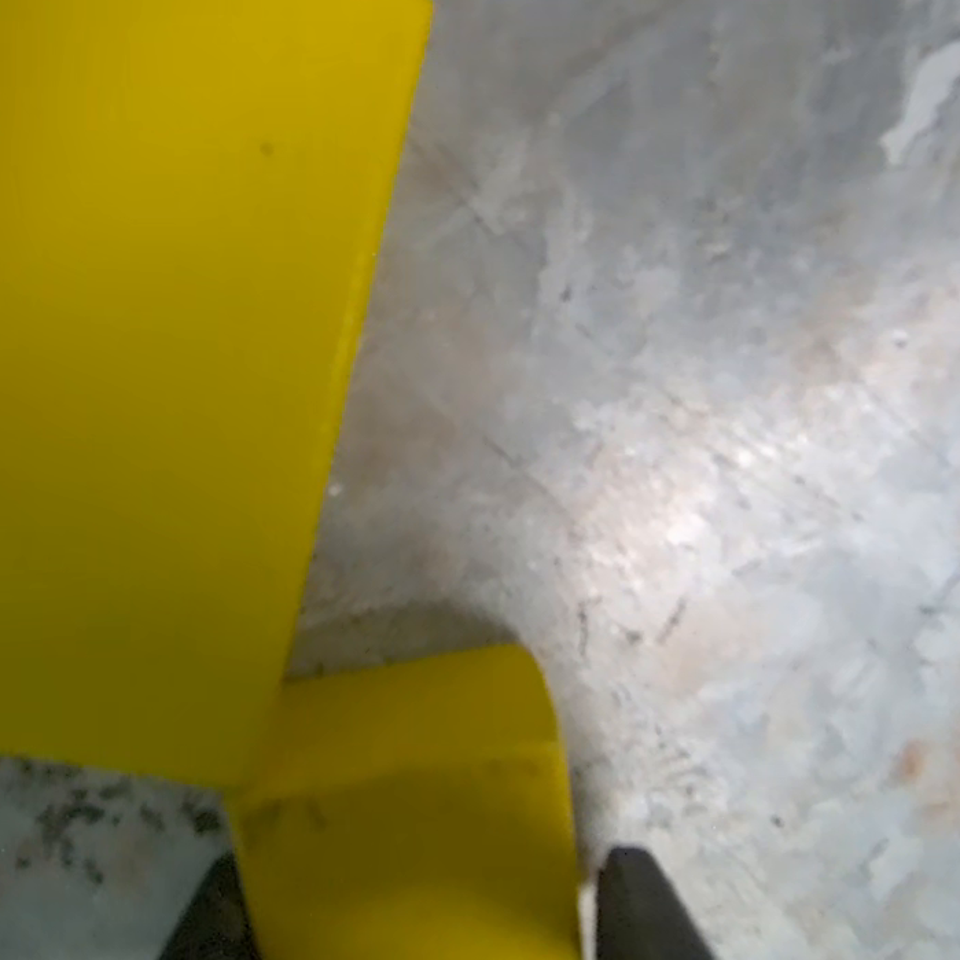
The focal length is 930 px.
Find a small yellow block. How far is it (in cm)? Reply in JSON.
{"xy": [405, 823], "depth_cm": 7.8}
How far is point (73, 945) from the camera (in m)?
0.097
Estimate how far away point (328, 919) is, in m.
0.079
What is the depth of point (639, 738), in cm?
9.8
